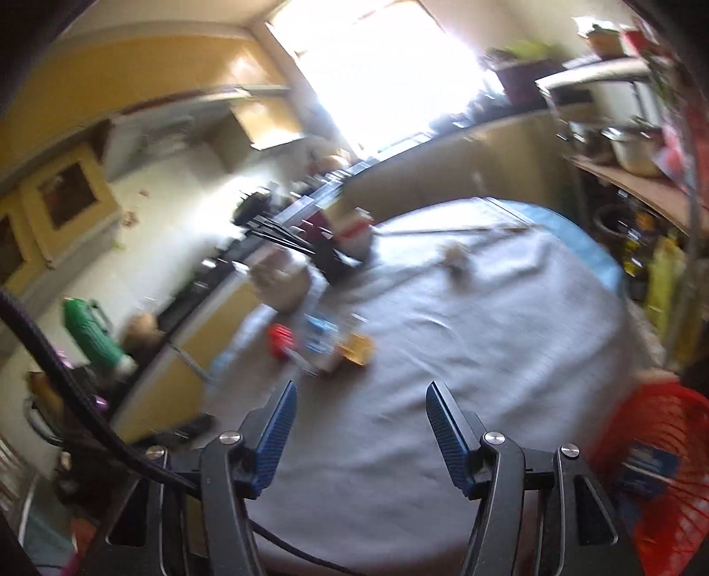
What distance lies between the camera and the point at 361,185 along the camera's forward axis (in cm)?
159.9

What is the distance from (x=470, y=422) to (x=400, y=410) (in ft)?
0.707

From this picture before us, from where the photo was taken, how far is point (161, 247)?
3.693 ft

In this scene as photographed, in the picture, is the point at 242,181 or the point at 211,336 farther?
the point at 242,181

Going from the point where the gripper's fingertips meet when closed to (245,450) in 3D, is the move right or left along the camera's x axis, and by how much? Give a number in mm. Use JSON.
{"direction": "left", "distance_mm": 37}

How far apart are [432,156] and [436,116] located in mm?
293

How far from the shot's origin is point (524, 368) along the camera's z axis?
0.780ft

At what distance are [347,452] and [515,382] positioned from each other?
19.6 centimetres

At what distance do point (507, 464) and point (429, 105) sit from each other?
2276 millimetres

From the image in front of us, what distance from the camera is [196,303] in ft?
2.459

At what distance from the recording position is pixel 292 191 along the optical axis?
1862 mm

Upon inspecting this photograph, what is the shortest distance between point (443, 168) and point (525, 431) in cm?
153.1

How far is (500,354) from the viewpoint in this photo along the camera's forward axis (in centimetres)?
27.2

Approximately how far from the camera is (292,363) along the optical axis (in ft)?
1.607

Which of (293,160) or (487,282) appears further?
(293,160)

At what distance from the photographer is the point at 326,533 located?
0.202 m

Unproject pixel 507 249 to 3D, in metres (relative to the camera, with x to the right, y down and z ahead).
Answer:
(0.256, -0.107, 0.409)

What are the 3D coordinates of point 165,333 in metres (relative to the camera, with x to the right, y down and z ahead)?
(-0.556, 0.062, 0.644)

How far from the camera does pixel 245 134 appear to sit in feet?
4.382

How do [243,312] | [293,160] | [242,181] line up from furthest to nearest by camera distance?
[293,160] → [242,181] → [243,312]

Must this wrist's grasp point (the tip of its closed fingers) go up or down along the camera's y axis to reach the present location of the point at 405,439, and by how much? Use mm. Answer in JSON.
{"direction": "down", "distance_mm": 95}

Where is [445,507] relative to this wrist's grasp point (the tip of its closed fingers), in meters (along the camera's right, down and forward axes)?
(0.072, 0.128, 0.049)

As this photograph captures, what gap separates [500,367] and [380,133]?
2202 mm

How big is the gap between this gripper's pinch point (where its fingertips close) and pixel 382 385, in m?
0.214

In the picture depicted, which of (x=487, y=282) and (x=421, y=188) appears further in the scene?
(x=421, y=188)

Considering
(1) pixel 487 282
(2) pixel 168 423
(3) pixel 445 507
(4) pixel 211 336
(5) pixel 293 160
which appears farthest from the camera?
(5) pixel 293 160

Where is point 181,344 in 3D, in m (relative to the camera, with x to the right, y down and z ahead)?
(-0.522, 0.097, 0.678)
